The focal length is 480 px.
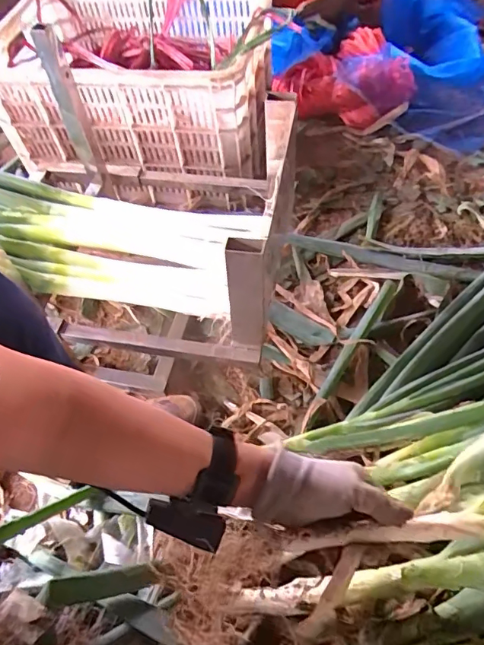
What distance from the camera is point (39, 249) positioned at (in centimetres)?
67.5

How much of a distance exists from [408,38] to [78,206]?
3.482 ft

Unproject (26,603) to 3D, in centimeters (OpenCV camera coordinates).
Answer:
(-22.6, 29.4, 49.4)

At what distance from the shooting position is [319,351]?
0.80 metres

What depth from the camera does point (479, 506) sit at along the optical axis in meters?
0.43

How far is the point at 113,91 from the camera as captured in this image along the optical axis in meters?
0.81

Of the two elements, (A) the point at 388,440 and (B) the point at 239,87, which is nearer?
(A) the point at 388,440

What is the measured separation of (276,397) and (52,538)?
0.38 m

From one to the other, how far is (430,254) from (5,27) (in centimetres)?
89.5

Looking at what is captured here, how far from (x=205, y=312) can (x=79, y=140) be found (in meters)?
0.37

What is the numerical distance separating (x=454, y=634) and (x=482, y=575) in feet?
0.23

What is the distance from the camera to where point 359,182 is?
100.3 centimetres

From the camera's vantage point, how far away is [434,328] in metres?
0.78

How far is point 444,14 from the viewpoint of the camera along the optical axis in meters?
1.19

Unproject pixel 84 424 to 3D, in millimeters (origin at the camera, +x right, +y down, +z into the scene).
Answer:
(-114, 74, 347)

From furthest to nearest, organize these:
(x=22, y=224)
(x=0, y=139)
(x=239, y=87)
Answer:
(x=0, y=139)
(x=239, y=87)
(x=22, y=224)

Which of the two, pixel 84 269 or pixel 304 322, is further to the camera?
pixel 304 322

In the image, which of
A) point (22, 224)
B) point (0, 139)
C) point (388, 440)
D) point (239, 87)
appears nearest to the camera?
point (388, 440)

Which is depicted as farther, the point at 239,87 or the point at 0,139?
the point at 0,139

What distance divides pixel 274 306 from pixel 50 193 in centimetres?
39.9

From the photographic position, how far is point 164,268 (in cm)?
66.6

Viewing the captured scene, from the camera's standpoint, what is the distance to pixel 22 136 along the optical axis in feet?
3.06

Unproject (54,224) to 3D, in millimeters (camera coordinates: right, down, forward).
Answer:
(-281, -147, 721)
